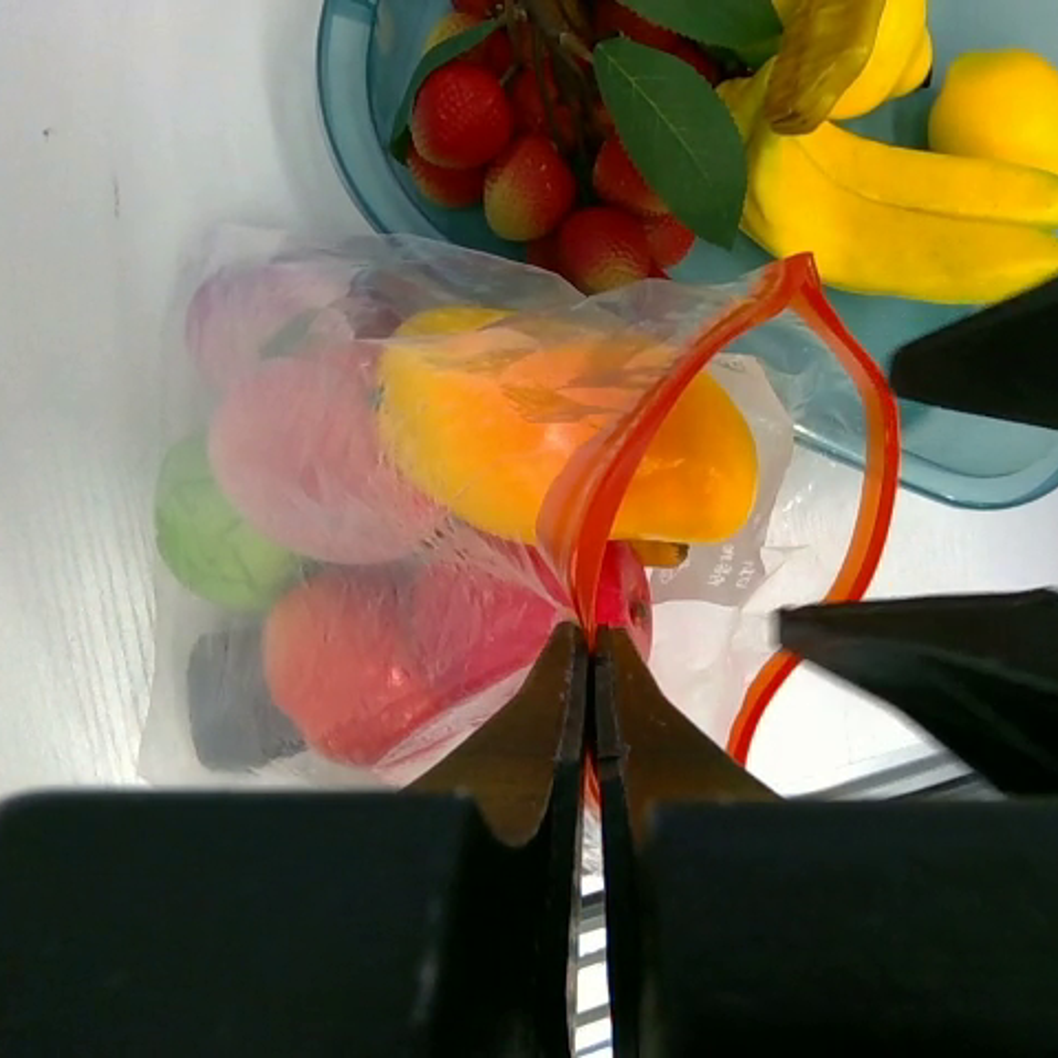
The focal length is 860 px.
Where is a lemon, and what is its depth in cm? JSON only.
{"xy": [1015, 109], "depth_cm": 39.1}
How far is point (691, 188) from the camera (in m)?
0.307
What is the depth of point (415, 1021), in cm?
2.8
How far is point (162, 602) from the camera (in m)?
0.349
